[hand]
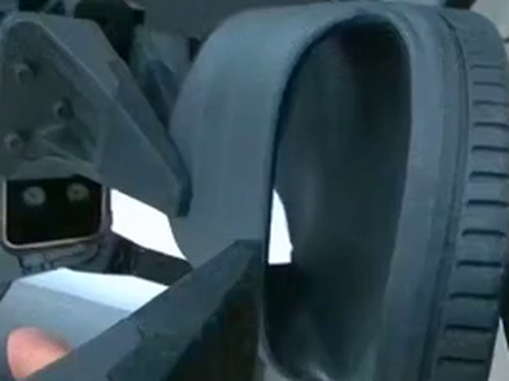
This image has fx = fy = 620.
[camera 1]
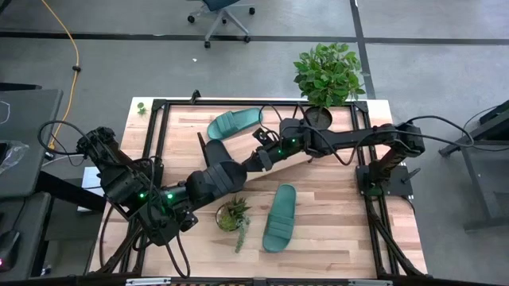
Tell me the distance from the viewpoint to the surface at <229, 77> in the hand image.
145 mm.
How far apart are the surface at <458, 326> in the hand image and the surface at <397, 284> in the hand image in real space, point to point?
11 mm.
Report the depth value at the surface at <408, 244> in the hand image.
96 mm.
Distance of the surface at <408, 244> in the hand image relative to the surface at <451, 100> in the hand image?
24 mm.
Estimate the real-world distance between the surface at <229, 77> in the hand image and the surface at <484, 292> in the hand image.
78 mm.
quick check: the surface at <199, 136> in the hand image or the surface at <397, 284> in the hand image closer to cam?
The surface at <397, 284> in the hand image.
